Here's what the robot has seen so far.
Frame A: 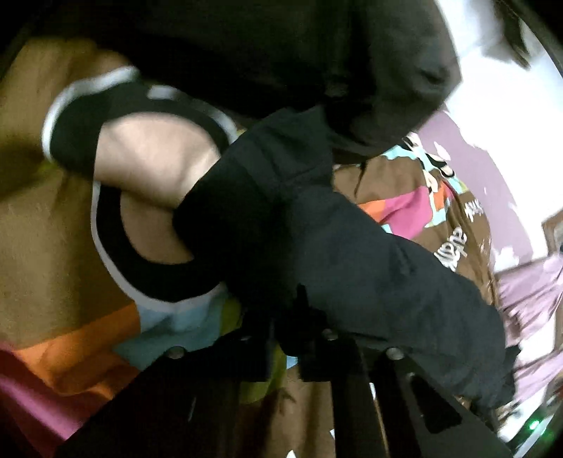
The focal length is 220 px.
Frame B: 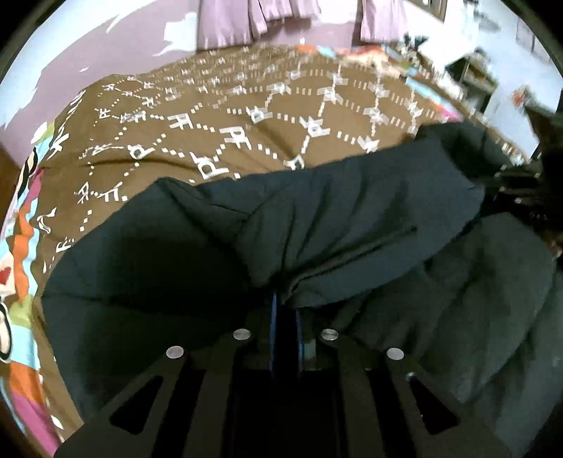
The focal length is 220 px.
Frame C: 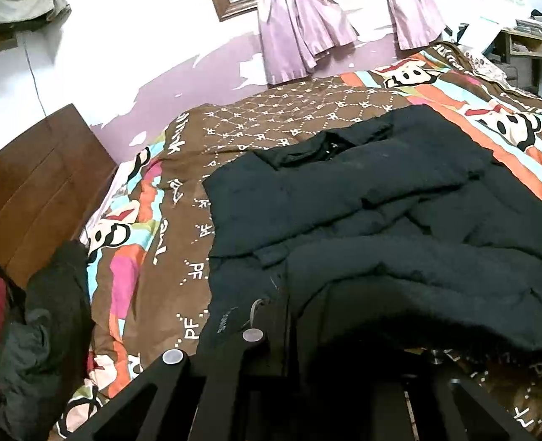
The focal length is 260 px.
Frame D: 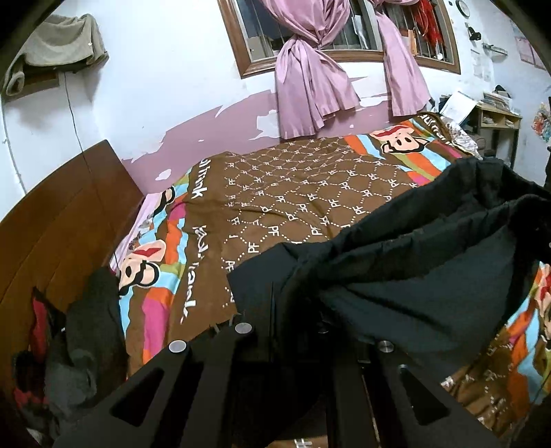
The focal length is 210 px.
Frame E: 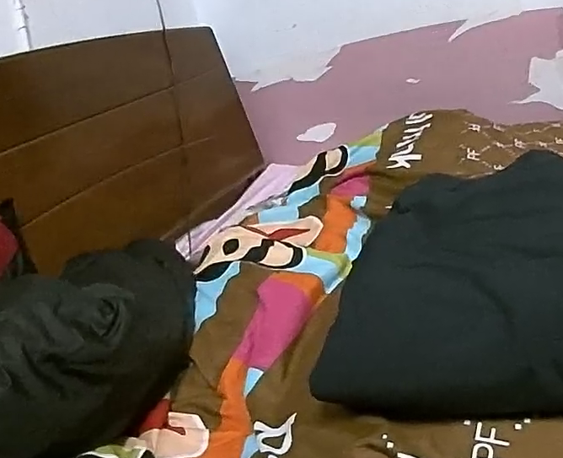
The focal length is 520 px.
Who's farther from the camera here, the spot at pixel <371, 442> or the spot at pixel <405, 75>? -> the spot at pixel <405, 75>
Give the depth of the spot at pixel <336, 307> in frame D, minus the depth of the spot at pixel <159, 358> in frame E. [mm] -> -404 millimeters
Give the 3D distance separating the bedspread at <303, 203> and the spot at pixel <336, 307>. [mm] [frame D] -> about 510 millimeters
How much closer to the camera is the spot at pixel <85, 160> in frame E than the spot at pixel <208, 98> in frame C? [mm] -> 240 millimeters
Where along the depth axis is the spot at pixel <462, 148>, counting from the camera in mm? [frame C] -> about 334 millimeters
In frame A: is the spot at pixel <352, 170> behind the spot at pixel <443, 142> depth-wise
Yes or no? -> no
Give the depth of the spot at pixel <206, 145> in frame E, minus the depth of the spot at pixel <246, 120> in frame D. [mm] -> 290 millimeters
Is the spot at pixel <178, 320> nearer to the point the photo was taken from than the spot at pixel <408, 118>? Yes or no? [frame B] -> yes
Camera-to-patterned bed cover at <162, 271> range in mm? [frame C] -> about 454 millimeters
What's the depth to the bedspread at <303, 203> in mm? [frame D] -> about 606 millimeters
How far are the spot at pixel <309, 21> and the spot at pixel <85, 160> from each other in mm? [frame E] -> about 823 millimeters
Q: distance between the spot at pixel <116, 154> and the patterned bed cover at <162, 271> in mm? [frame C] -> about 1140 millimeters
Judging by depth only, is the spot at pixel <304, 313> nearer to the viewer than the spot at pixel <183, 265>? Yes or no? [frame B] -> yes
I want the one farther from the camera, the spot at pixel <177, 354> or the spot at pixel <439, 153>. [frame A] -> the spot at pixel <439, 153>
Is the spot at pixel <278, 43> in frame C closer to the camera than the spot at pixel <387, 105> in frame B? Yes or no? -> no
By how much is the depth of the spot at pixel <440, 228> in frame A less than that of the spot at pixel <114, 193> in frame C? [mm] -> 545 millimeters
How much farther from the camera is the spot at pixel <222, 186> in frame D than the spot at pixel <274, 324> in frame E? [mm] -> 176 millimeters
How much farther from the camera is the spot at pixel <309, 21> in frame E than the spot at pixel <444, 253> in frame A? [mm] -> 1093 millimeters
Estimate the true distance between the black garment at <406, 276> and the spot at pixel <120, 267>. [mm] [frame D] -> about 816 millimeters
